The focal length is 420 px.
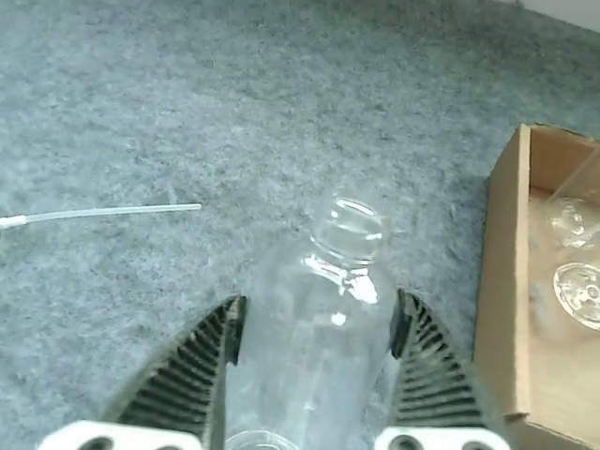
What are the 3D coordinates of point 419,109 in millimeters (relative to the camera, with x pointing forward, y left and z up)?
(286, -74, 79)

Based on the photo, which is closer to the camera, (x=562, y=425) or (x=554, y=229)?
(x=562, y=425)

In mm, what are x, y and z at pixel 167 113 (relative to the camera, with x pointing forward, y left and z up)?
(261, 88, 69)

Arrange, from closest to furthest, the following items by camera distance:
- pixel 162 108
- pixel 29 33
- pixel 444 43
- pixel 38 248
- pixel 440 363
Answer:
pixel 440 363, pixel 38 248, pixel 162 108, pixel 29 33, pixel 444 43

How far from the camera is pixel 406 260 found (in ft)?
0.726

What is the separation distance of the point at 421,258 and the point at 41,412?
18.4 centimetres

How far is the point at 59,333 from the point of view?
0.184 meters

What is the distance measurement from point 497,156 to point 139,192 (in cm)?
21.6

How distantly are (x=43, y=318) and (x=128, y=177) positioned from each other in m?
0.083

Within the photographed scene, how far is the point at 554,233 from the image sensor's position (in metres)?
0.235

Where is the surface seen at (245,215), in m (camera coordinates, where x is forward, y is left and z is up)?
(0.227, 0.035, 0.006)

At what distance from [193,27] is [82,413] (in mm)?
261

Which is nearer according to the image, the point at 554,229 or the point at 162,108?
the point at 554,229

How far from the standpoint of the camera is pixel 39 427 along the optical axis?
165mm

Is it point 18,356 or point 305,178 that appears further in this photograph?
point 305,178

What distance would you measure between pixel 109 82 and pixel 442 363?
26.4cm

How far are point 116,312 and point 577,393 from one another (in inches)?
8.31

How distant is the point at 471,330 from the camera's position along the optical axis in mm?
204

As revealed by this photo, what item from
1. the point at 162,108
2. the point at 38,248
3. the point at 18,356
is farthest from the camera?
the point at 162,108

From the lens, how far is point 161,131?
0.829ft

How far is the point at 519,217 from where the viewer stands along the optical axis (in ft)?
0.626

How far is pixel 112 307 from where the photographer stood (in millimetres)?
193

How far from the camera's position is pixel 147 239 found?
0.213 meters
